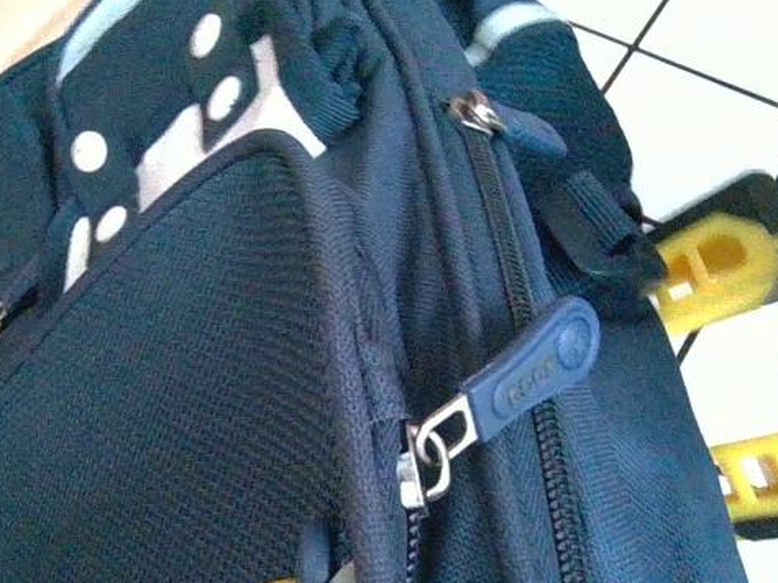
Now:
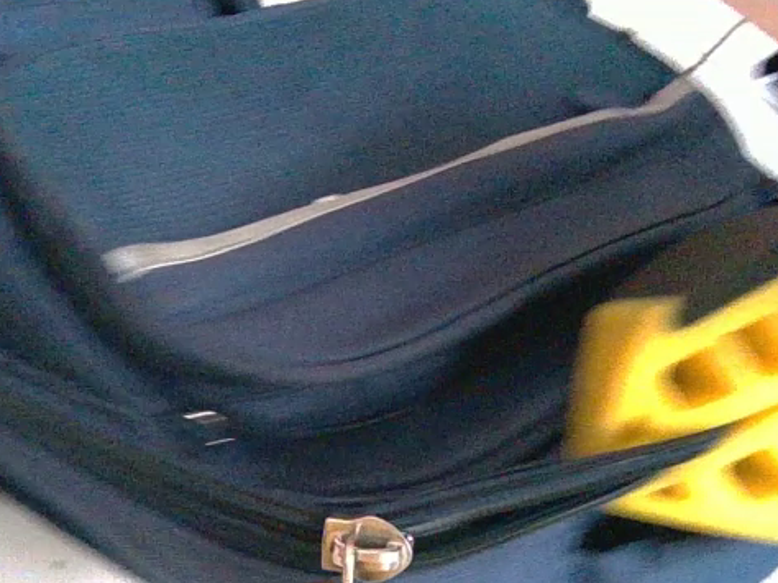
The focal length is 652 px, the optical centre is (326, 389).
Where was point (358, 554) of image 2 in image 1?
moved
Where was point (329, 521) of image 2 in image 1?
moved
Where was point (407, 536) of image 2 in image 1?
moved
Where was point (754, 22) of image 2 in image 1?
out of view
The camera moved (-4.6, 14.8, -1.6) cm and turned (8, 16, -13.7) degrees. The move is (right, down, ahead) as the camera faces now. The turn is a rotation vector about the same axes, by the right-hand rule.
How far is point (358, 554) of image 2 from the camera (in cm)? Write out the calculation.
Same point in image 1: it moved, so can't triangulate
Estimated depth ≈ 9.0 cm
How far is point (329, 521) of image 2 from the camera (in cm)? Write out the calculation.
Same point in image 1: it moved, so can't triangulate
Estimated depth ≈ 9.4 cm
